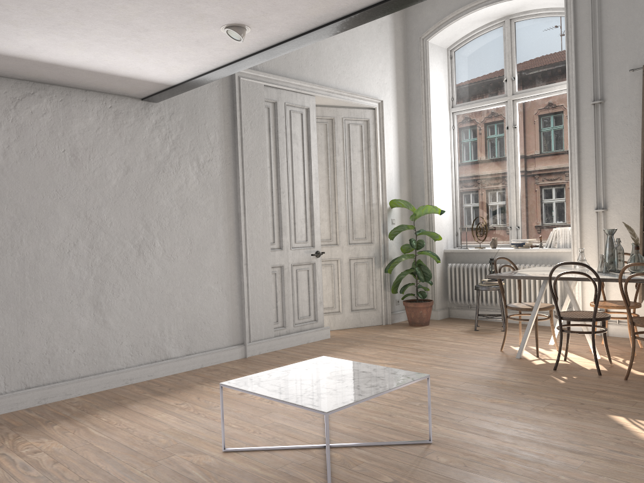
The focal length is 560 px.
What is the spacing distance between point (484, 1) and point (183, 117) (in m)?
4.10

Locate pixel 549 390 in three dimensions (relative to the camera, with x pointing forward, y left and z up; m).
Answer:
(4.11, -1.68, -1.06)

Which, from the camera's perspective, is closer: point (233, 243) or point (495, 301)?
point (233, 243)

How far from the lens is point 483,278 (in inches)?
281

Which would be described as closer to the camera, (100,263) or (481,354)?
(100,263)

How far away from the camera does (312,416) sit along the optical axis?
374 centimetres

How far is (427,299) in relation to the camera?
7.63 metres

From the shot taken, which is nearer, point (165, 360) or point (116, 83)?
point (116, 83)

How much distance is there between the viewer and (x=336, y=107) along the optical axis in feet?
23.0

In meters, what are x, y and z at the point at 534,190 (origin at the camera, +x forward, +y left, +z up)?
(7.04, -2.69, 0.71)

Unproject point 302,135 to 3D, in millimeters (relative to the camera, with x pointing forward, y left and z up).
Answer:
(6329, 225, 1257)

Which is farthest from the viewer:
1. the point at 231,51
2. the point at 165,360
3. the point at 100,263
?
the point at 165,360

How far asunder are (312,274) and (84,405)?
9.61ft

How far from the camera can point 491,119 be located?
741cm

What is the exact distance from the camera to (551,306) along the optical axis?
5.28 m

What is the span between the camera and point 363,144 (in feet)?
23.5

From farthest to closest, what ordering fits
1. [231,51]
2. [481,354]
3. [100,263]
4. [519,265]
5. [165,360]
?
1. [519,265]
2. [481,354]
3. [165,360]
4. [100,263]
5. [231,51]

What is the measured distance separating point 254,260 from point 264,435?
8.47 feet

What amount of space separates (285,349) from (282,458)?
9.50 feet

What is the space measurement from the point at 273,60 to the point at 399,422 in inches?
161

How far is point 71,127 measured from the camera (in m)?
4.46

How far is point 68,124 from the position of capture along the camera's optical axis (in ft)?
14.6

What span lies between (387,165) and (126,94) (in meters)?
3.67
